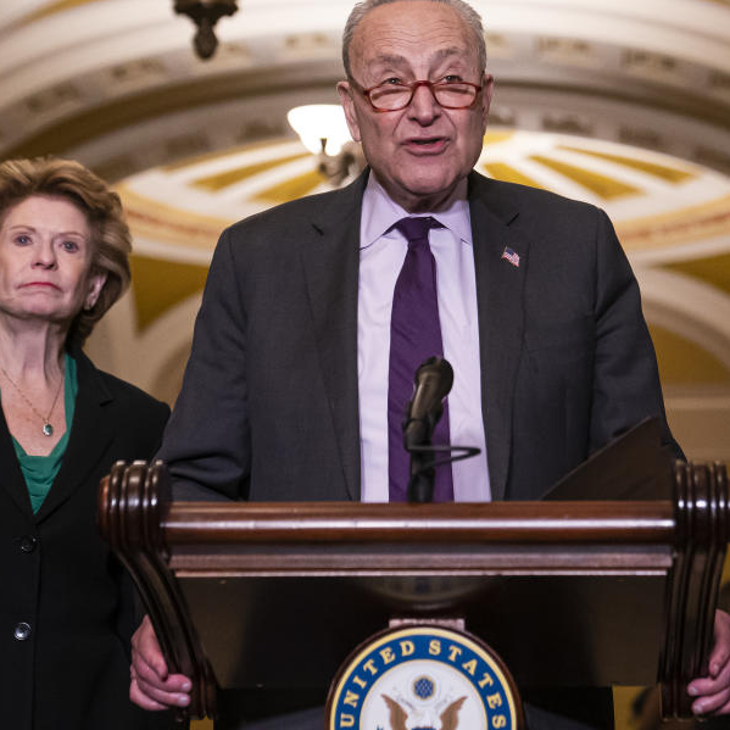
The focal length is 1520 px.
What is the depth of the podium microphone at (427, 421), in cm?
144.4
